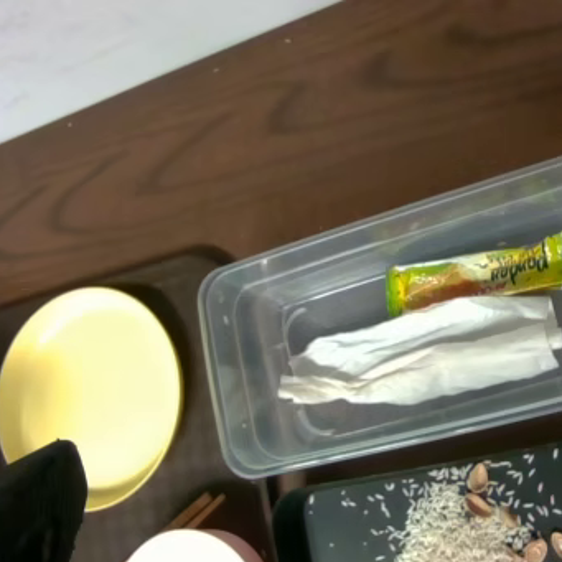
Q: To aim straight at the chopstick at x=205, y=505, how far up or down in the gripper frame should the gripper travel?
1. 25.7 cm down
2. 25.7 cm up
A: 1. 25.7 cm down
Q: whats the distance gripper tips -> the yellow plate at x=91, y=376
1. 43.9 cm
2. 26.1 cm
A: 1. 43.9 cm
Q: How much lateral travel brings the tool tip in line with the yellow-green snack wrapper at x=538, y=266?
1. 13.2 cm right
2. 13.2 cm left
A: 1. 13.2 cm right
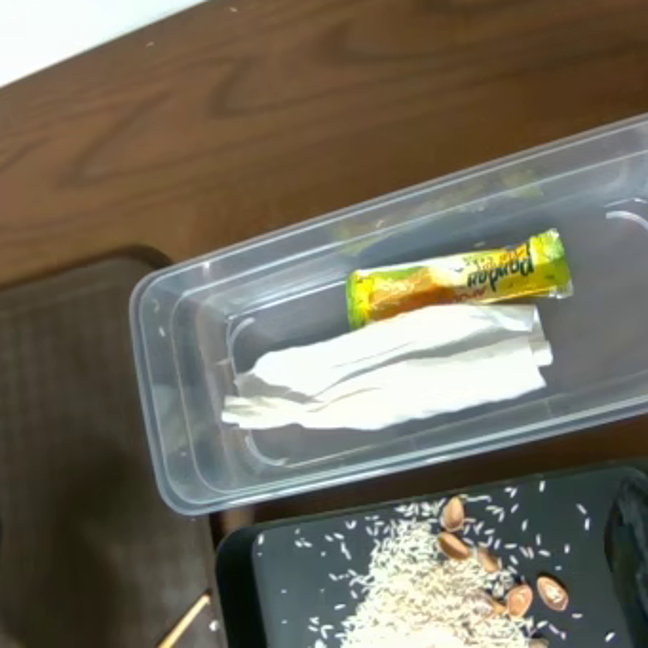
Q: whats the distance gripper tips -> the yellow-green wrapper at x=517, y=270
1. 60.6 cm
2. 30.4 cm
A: 2. 30.4 cm
